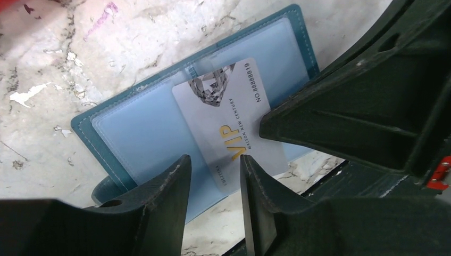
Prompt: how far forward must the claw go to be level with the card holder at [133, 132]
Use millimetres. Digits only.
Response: 7

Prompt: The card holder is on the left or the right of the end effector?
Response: left

